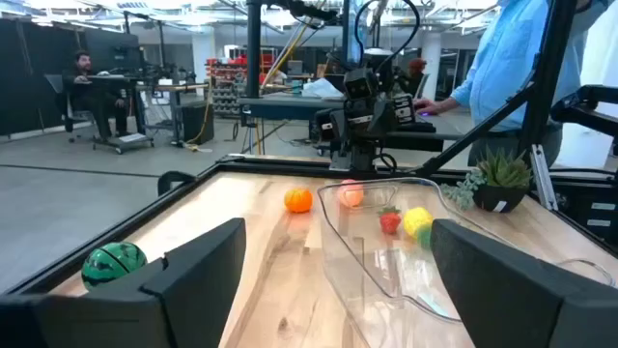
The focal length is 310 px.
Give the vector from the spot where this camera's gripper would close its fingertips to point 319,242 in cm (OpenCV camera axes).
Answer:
(0.1, 7.9, 36.3)

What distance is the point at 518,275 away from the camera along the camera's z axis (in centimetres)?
6.8

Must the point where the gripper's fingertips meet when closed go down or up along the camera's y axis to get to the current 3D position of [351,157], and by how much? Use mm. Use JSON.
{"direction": "up", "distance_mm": 67}

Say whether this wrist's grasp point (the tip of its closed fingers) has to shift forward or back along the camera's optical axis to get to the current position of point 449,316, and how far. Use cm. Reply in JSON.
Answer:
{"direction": "forward", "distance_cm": 22.0}

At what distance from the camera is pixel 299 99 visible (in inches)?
43.70

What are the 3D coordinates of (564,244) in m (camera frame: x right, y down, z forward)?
(0.385, 0.102, 0.471)

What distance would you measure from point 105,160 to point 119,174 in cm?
47.0

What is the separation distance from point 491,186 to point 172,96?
374.9cm

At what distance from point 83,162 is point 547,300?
3.722m

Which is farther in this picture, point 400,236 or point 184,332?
point 400,236

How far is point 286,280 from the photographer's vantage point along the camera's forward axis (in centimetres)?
38.6

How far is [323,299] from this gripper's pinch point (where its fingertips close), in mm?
277

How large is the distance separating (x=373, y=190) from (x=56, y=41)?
186.01 inches

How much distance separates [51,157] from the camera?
122.97 inches

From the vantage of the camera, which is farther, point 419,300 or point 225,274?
point 419,300

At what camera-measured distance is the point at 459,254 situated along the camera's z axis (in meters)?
0.089

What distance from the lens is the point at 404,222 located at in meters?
0.491

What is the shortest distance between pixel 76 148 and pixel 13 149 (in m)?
0.619

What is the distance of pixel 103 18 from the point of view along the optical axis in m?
3.906

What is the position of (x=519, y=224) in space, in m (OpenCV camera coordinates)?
(0.354, 0.081, 0.527)

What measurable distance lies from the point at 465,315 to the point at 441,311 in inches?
11.43

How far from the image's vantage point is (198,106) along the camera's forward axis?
12.508 ft

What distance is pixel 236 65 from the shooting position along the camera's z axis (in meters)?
3.890

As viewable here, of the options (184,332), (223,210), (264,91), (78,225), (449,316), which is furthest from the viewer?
(78,225)

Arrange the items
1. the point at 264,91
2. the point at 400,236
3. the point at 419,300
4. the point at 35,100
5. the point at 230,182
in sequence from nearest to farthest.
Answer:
the point at 419,300 < the point at 400,236 < the point at 230,182 < the point at 264,91 < the point at 35,100

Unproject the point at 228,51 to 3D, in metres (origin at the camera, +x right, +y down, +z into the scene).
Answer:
(-1.075, -1.615, 4.019)

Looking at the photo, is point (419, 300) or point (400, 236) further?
point (400, 236)
